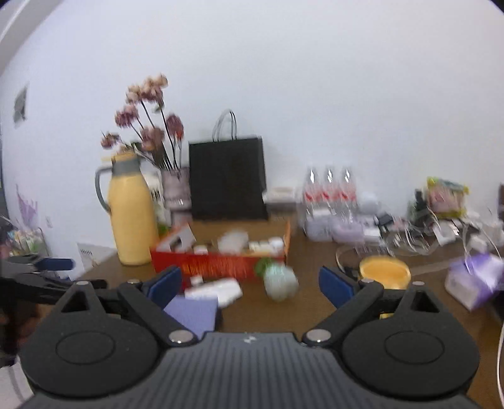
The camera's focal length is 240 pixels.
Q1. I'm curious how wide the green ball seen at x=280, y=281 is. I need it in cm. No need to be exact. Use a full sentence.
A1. Edge to edge, the green ball seen at x=280, y=281 spans 6 centimeters.

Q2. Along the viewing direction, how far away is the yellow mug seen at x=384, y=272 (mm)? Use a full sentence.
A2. The distance from the camera to the yellow mug seen at x=384, y=272 is 370 millimeters.

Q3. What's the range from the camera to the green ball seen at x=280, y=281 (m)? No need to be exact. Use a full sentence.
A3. The estimated depth of the green ball seen at x=280, y=281 from the camera is 0.42 meters.

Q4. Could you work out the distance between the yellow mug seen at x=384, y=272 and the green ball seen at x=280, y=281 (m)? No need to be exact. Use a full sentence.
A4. The segment joining the yellow mug seen at x=384, y=272 and the green ball seen at x=280, y=281 has a length of 0.20 meters.

